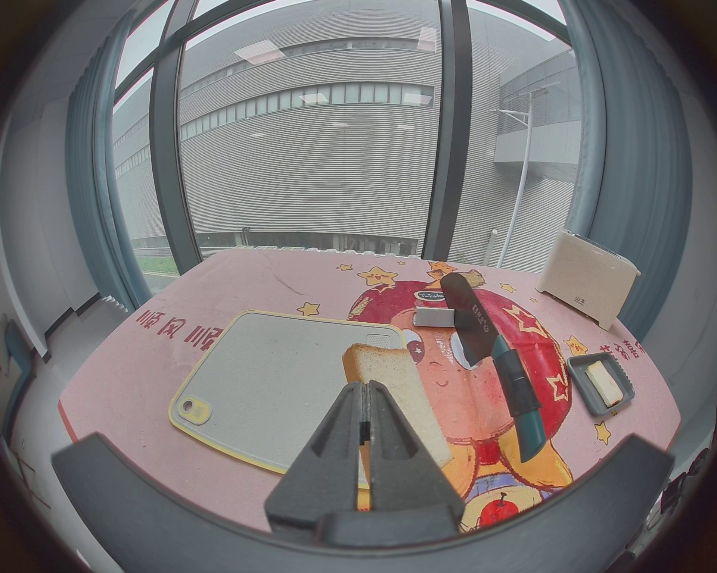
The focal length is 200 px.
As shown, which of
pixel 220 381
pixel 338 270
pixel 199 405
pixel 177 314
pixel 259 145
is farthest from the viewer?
pixel 259 145

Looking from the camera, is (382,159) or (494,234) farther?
(494,234)

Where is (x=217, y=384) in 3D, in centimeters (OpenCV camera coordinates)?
(-16.4, 10.8, 18.5)

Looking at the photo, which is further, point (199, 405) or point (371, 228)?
point (371, 228)

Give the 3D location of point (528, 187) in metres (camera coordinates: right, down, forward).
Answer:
(0.735, -0.448, 0.625)

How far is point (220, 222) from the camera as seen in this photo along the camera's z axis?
2.937 ft

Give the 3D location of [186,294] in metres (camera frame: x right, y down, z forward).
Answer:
(-0.378, 0.007, 0.346)

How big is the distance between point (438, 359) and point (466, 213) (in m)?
0.75

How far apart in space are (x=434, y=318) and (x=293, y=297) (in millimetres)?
244

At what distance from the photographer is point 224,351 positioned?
8.96 inches

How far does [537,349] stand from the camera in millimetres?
241

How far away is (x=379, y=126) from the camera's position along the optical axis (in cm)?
61.5

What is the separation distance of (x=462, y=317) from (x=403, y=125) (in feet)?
2.46

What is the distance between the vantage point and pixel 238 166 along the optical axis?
0.73m

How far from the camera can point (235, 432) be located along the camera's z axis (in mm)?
144

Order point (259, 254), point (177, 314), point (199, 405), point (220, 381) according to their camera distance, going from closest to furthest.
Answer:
point (199, 405)
point (220, 381)
point (177, 314)
point (259, 254)

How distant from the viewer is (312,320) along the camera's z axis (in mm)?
296

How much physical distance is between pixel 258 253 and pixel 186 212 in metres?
0.88

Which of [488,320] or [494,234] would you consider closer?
[488,320]

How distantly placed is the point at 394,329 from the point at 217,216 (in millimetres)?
1110

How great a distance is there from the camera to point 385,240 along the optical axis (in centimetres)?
86.9

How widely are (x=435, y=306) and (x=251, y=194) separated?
3.074 feet

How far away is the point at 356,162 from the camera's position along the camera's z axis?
0.70m
